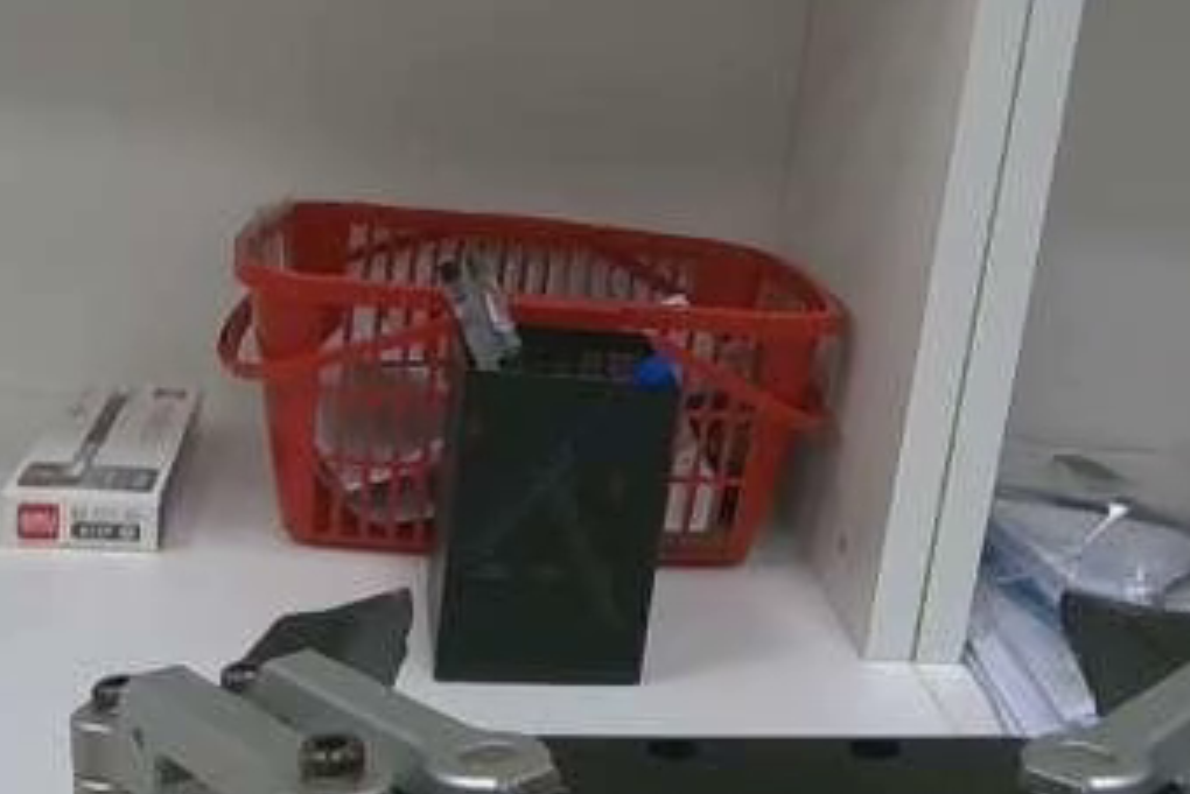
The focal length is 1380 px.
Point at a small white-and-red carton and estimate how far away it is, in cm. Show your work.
Pixel: (106, 470)
Endpoints: (15, 468), (180, 468)
Size in the image = 180 - 15 = 165 px
Actual size ≈ 6.1 cm
Depth = focal length * actual size / size in the image = 1380 * 6.1 / 165 = 51.0 cm
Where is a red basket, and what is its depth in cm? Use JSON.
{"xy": [327, 295], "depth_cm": 50.3}
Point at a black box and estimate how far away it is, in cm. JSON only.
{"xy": [540, 508], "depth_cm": 45.1}
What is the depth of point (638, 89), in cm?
69.0
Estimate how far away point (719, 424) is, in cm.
56.1
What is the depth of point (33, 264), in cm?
66.7
